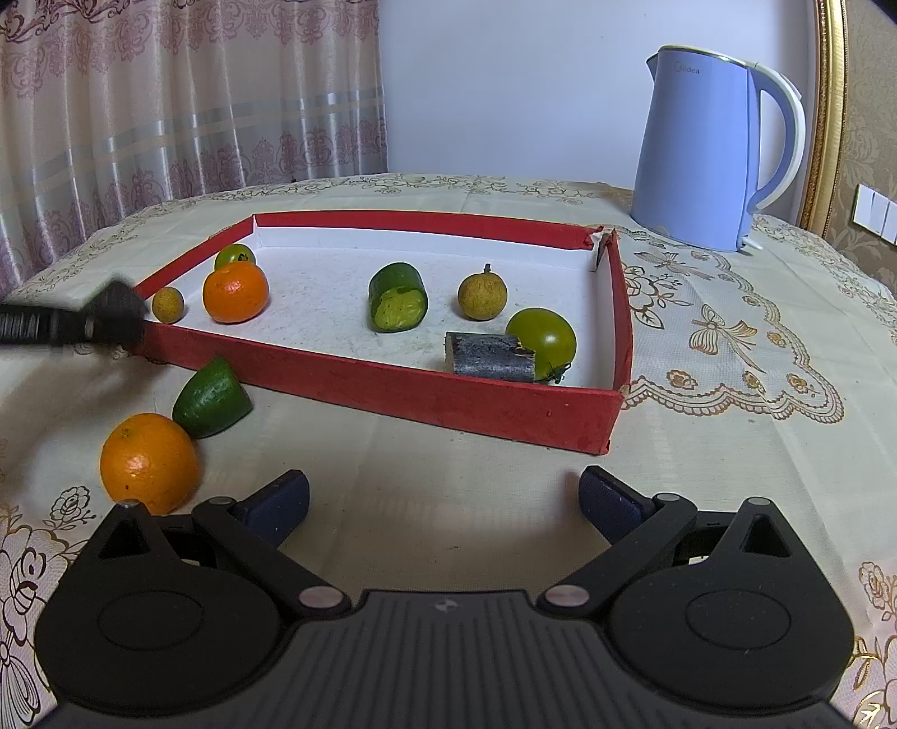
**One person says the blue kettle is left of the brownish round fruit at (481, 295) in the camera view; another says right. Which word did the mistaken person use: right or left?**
left

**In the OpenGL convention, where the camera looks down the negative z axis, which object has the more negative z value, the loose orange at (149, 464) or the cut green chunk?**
the cut green chunk

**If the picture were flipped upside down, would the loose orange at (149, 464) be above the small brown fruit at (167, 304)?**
yes

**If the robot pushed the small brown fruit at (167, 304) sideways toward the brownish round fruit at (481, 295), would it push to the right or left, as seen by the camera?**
right

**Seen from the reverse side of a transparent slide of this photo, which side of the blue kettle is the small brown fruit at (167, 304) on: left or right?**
right

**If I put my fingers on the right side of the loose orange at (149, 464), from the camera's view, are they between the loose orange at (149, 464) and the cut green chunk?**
yes

